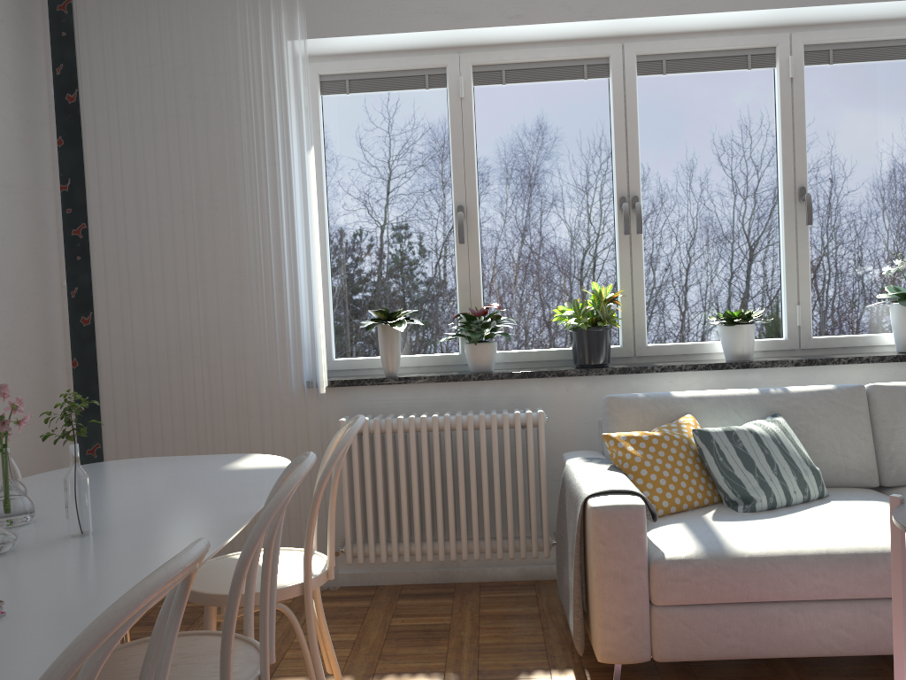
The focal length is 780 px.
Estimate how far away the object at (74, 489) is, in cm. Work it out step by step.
Endpoints: (82, 395), (69, 535)
Actual size ≈ 28.4 cm
Size in the image = √((82 - 69)² + (535 - 395)²) = 141 px
Distance from the camera = focal length × actual size / size in the image = 780 × 28.4 / 141 = 157.1 cm
